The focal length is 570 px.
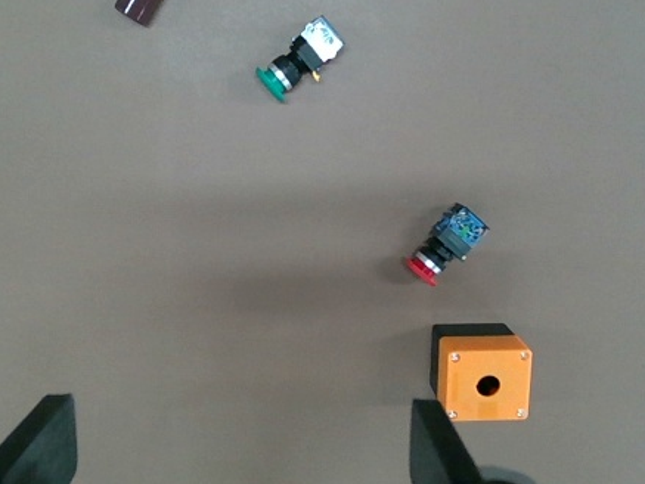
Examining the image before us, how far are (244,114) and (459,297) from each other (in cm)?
28.1

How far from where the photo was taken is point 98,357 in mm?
587

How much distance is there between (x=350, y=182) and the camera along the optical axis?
0.55 m

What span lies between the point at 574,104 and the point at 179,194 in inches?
15.19

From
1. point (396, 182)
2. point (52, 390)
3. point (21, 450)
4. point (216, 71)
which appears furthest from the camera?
point (52, 390)

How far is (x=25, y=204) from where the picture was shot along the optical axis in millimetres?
540

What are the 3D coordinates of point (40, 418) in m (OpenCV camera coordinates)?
(-0.067, 0.042, 0.133)

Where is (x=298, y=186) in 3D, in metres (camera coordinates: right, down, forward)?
(-0.024, -0.054, 0.551)

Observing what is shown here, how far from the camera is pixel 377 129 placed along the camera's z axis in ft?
1.77

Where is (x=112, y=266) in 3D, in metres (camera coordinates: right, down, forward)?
(-0.210, 0.024, 0.562)

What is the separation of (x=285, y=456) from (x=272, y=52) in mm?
421

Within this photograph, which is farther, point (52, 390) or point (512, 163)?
point (52, 390)

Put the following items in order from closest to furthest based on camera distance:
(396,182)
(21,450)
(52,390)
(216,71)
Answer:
(21,450), (216,71), (396,182), (52,390)

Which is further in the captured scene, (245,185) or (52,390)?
(52,390)

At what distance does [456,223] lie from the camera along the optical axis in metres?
0.54

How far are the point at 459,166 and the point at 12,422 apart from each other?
0.54 metres

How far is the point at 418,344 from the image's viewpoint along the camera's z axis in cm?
60.1

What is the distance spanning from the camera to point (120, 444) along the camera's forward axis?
61.4cm

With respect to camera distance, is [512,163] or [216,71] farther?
[512,163]

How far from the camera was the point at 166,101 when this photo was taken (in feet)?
1.71

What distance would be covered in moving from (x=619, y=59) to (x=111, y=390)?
0.60 meters

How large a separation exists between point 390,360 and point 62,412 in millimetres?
490

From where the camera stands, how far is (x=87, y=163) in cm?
53.3
